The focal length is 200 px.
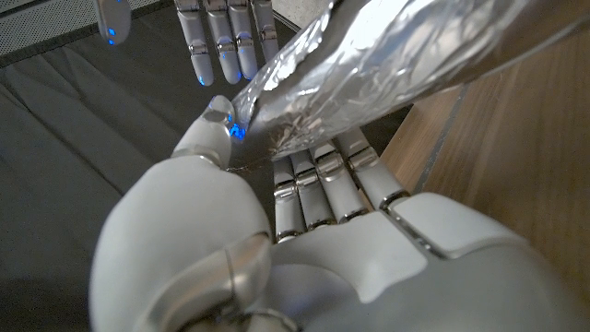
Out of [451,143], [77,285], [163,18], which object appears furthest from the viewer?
[163,18]

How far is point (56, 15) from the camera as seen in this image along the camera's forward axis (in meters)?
0.572

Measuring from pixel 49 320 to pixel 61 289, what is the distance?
4.3cm

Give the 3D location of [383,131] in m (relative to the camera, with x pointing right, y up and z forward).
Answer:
(0.290, 0.115, 0.644)

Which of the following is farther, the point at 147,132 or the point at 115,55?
the point at 115,55

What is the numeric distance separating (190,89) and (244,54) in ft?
1.507

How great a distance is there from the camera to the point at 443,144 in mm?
286

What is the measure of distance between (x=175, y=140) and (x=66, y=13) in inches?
19.68

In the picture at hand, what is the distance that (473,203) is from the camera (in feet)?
0.548

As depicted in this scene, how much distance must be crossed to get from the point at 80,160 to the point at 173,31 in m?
0.437

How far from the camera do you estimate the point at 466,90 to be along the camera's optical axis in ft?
1.135

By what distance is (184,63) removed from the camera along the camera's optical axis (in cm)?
59.5

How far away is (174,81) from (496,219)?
2.208 ft

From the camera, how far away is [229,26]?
172 mm

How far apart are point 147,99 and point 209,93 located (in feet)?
0.498

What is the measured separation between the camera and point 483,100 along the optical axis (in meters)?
0.273

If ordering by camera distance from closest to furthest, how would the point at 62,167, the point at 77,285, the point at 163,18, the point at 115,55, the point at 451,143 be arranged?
the point at 451,143
the point at 77,285
the point at 62,167
the point at 115,55
the point at 163,18

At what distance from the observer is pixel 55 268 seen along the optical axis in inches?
14.45

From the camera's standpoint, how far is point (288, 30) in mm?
771

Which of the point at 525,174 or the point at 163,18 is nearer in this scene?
the point at 525,174

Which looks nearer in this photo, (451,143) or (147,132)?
(451,143)

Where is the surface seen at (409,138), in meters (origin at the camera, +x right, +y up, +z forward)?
(0.262, 0.066, 0.451)

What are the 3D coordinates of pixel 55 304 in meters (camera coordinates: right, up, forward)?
(-0.402, -0.210, 0.352)
